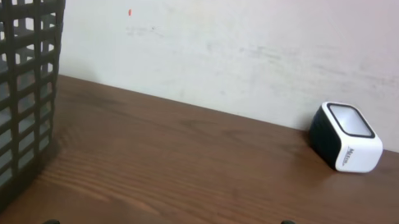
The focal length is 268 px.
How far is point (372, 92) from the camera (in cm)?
55.1
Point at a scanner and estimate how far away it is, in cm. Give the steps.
Position in the image: (346, 136)
Endpoints: (323, 159), (364, 120)
Size in pixels = sqrt((364 - 323)^2 + (159 - 120)^2) = 57 px
Physical size ≈ 10.5 cm
Depth = focal length * physical size / size in pixels = 268 * 10.5 / 57 = 49.4 cm
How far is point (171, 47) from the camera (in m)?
0.56
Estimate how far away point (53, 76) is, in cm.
29.4
